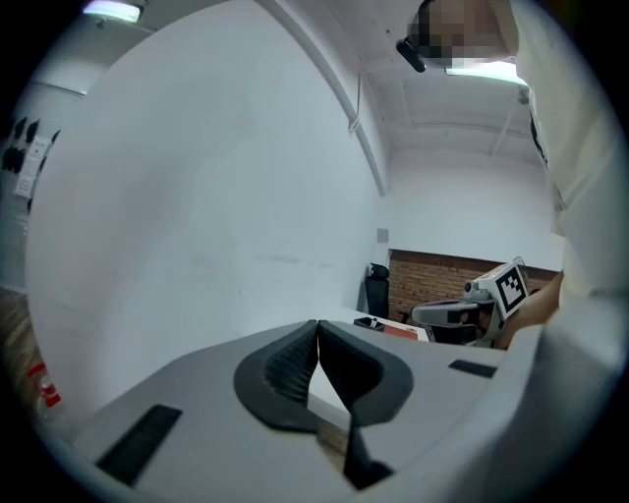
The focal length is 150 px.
Measured point to point, the surface at x=216, y=152 and the surface at x=307, y=315 are 73.4 cm apart.
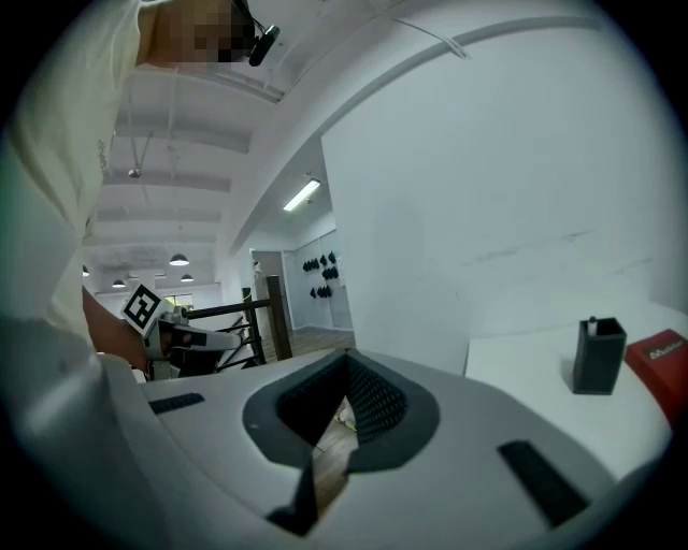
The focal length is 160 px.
Measured point to point, the surface at x=430, y=144 and the surface at x=244, y=320 are 343.5 cm apart.
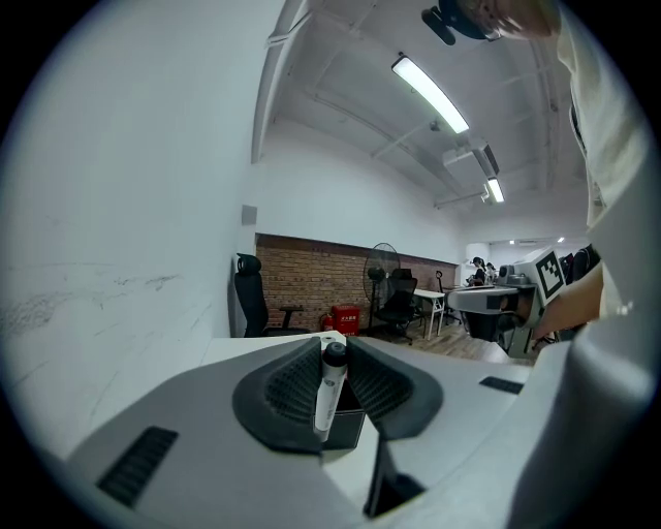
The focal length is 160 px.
Measured point to point, the surface at x=296, y=191 and the surface at x=372, y=199 are 117.0 cm apart.
